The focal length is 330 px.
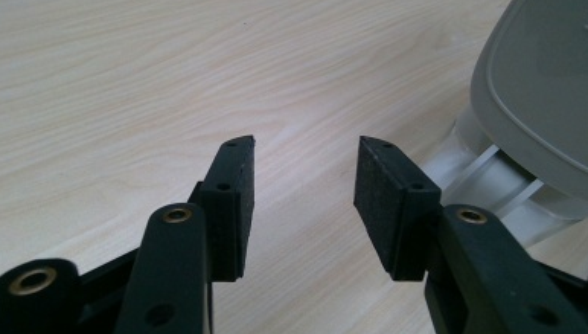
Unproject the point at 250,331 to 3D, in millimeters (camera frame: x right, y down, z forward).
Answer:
(-22, 82, 163)

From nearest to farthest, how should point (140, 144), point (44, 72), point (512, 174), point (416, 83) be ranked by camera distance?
point (512, 174)
point (140, 144)
point (44, 72)
point (416, 83)

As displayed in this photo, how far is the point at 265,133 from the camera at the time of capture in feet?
0.79

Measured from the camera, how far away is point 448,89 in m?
0.30

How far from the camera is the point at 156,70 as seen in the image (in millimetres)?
260

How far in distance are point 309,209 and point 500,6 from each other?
404 millimetres

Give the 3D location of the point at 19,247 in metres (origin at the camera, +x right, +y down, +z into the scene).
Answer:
(-0.144, 0.042, 0.168)

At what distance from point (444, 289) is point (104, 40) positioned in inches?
12.09

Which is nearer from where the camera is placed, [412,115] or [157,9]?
[412,115]

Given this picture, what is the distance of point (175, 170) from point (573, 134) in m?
0.20

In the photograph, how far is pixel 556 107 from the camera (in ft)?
0.36

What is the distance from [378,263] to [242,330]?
8.5 centimetres

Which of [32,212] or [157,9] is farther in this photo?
[157,9]

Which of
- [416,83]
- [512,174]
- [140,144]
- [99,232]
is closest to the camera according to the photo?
[512,174]

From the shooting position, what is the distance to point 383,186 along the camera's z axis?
92 millimetres

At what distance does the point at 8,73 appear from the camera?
235mm

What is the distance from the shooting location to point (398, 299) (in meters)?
0.18

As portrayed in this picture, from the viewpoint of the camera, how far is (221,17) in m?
0.32

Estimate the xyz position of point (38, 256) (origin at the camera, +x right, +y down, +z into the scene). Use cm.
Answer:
(-13.3, 4.7, 16.7)

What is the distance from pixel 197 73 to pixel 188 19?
0.08m

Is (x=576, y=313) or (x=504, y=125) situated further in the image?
(x=504, y=125)

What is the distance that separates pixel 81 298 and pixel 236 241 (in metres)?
0.04

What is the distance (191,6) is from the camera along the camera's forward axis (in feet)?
1.05
